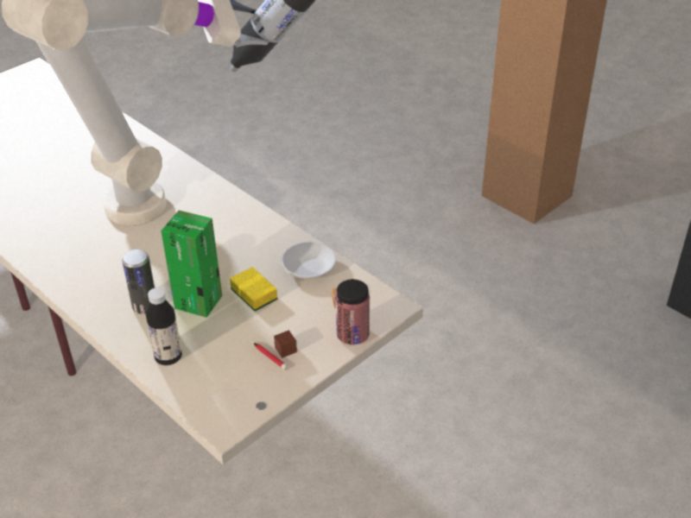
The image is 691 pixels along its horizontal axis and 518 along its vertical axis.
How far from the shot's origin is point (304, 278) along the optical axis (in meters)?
2.003

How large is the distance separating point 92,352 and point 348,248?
0.994 metres

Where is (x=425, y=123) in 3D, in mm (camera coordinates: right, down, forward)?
(349, -595, 4205)

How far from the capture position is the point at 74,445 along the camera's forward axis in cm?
288.1

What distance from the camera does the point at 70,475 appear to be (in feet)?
9.184

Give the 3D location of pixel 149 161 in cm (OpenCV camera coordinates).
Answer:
(-43.0, -21.3, 211.2)

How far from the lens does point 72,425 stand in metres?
2.941

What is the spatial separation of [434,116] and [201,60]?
1.205 meters

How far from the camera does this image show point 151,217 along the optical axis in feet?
7.130

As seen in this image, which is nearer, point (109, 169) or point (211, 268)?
point (211, 268)

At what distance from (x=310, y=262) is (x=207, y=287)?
0.255 m

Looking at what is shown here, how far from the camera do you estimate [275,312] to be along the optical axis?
1950 millimetres

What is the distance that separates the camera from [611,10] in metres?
4.996

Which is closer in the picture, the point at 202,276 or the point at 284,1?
the point at 202,276

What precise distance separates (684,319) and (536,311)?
495mm

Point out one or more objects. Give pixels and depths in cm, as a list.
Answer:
- sponge [253, 288]: 195.9 cm
- can [138, 279]: 188.5 cm

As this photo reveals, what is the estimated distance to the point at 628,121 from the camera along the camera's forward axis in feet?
13.769

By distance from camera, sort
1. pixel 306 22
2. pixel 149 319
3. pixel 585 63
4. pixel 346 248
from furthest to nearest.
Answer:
pixel 306 22
pixel 346 248
pixel 585 63
pixel 149 319
